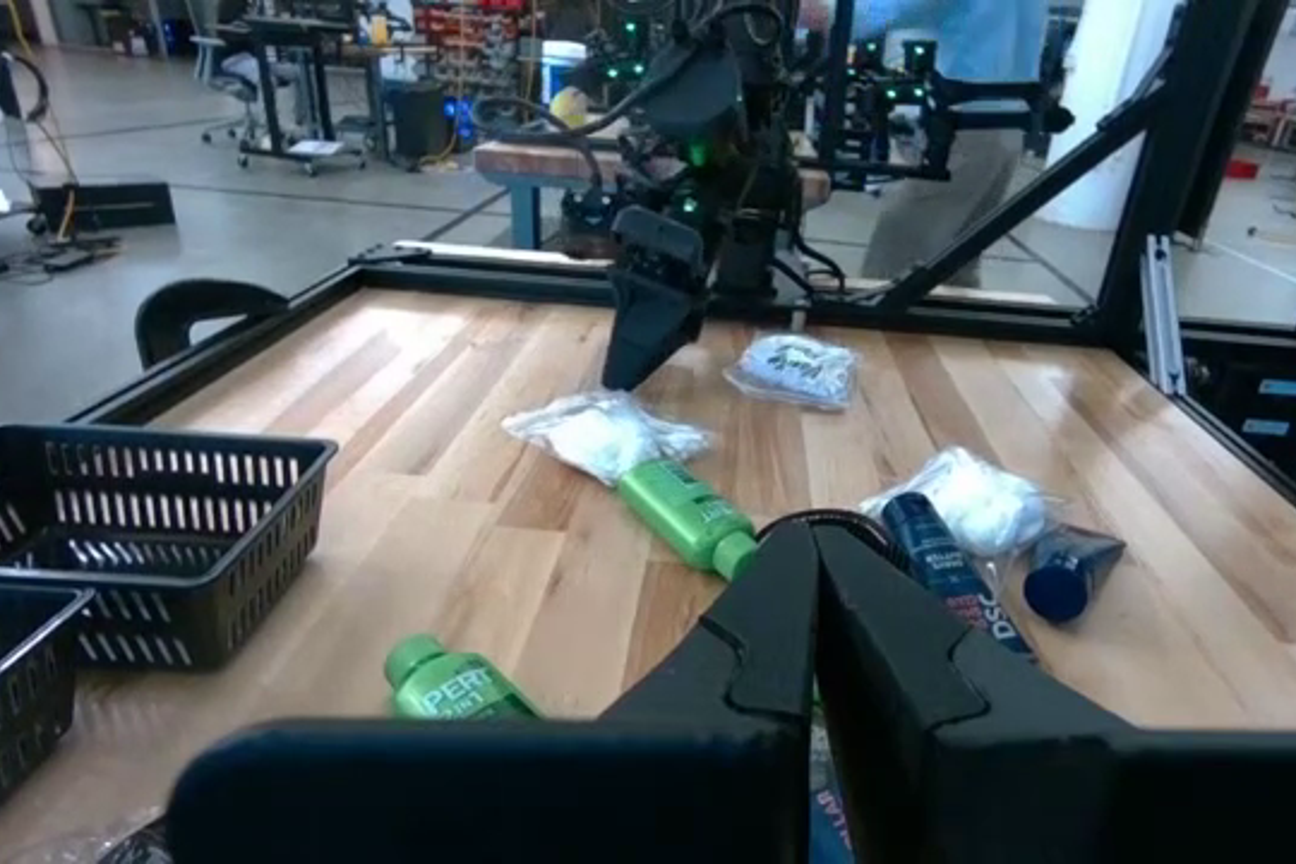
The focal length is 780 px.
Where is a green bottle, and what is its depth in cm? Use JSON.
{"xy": [687, 514], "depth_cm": 39.1}
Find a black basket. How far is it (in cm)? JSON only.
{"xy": [159, 517], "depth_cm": 37.1}
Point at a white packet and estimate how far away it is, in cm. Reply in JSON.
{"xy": [596, 430], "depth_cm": 47.8}
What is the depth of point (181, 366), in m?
0.518
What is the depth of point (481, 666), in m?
0.289
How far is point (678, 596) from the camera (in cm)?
37.1
